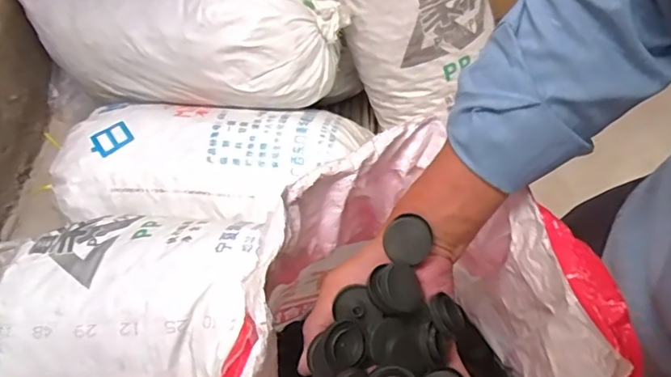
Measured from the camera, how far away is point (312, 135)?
44.32 inches

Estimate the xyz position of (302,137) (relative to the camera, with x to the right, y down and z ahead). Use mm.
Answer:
(-71, -109, 1119)

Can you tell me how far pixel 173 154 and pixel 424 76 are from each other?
23.57 inches

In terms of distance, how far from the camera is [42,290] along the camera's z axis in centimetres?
90.6

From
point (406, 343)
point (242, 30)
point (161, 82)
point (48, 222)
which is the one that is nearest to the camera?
point (406, 343)

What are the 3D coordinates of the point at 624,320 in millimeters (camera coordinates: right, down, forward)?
(184, 84, 329)

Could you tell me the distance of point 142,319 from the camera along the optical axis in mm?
838

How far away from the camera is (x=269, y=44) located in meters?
1.08

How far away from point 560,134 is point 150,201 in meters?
0.94

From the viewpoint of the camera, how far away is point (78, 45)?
3.938 feet

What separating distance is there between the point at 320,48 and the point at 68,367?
797 millimetres

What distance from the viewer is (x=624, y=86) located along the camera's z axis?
31.6cm

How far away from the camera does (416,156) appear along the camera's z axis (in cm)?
44.5

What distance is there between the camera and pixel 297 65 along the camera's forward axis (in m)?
1.13

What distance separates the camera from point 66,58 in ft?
4.04

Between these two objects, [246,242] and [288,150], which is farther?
[288,150]

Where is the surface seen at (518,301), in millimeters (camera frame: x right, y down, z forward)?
(163, 100, 461)

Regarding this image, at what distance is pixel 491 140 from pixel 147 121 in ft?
3.21

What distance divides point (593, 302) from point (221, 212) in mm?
848

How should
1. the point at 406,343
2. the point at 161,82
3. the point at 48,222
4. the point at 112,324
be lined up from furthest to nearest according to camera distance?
the point at 48,222 → the point at 161,82 → the point at 112,324 → the point at 406,343

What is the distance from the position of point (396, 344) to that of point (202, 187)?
82.7cm

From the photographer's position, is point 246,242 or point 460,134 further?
point 246,242

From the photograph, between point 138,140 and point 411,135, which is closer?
point 411,135
